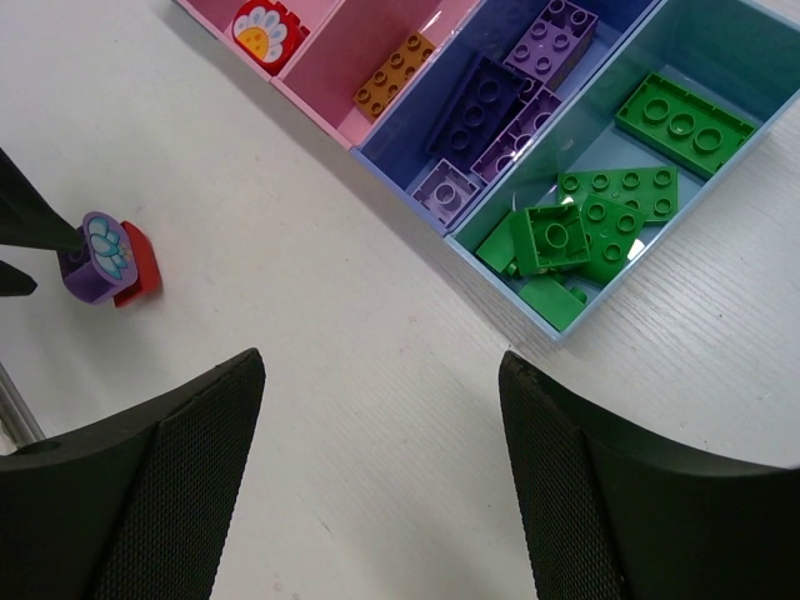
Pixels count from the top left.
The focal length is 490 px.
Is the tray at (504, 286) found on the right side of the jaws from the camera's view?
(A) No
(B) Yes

(B)

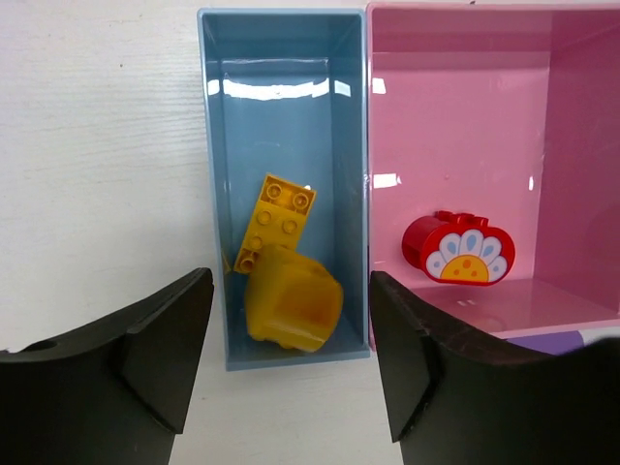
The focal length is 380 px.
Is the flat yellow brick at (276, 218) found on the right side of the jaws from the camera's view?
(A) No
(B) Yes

(A)

